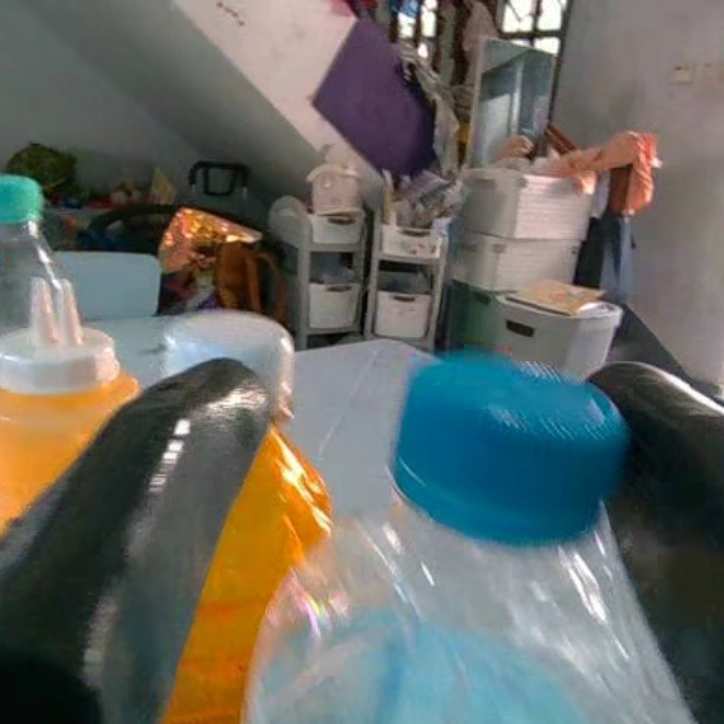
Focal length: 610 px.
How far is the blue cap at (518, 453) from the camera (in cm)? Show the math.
Actual size ≈ 2.9 cm
Edges: (400, 428), (620, 476)
Size in the image = √((620 − 400)² + (476 − 428)²) = 225 px
Distance from the camera = focal length × actual size ÷ size in the image = 610 × 2.9 ÷ 225 = 7.9 cm
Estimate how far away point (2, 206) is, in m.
0.241
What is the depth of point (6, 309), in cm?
24.7
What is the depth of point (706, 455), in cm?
7.1
